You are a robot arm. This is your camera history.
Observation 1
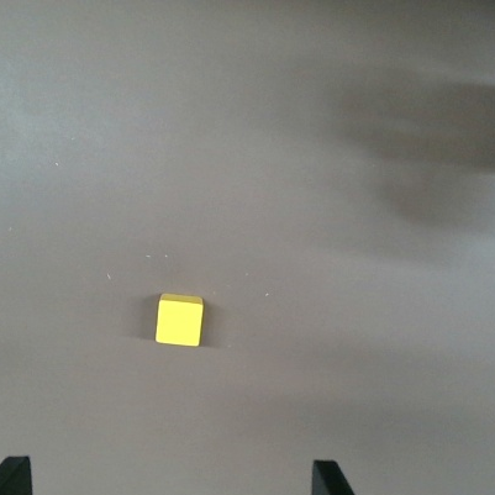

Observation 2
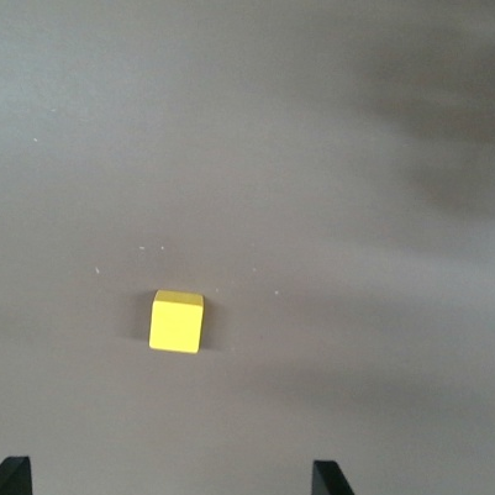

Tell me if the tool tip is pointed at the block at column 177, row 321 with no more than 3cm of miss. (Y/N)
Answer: Y
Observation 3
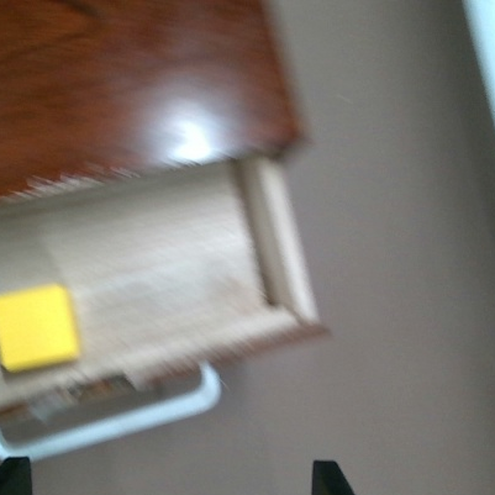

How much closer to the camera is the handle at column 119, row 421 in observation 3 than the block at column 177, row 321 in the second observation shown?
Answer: 12.1cm
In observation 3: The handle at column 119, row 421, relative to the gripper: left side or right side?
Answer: left
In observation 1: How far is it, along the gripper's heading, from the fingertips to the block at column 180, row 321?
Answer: roughly 38.5cm
